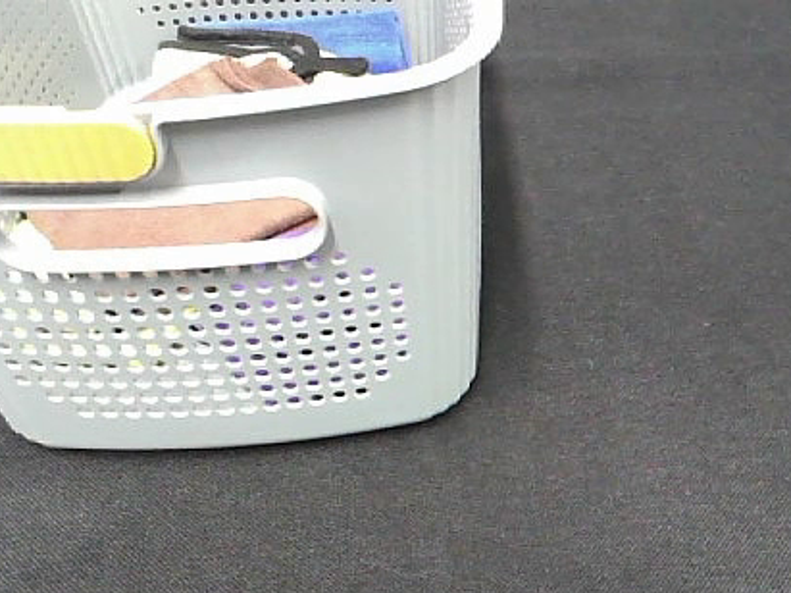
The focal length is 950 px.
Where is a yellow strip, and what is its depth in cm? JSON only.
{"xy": [8, 143], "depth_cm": 29.4}
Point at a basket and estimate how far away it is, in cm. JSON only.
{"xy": [249, 289], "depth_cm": 35.7}
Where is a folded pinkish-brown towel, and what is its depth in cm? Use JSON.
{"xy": [170, 222], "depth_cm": 33.9}
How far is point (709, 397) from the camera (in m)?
0.454
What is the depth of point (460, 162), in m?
0.341
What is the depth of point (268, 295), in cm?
36.1
